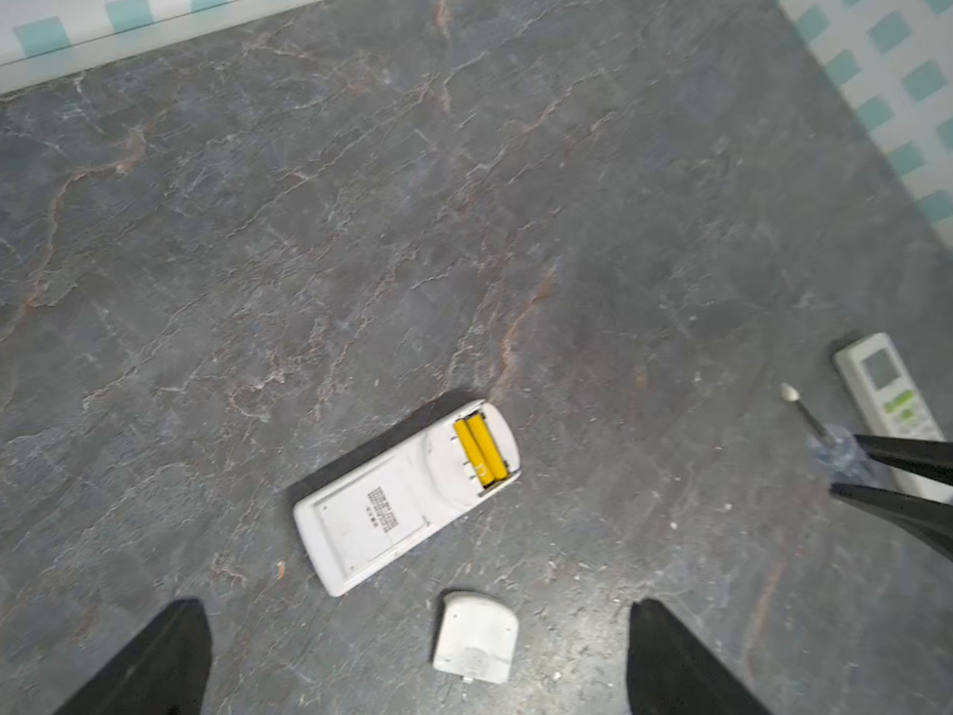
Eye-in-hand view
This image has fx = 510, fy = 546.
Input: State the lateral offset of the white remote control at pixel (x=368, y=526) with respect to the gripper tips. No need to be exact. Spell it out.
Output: twenty-four millimetres to the left
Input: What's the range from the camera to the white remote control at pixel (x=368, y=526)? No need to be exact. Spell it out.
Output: three hundred four millimetres
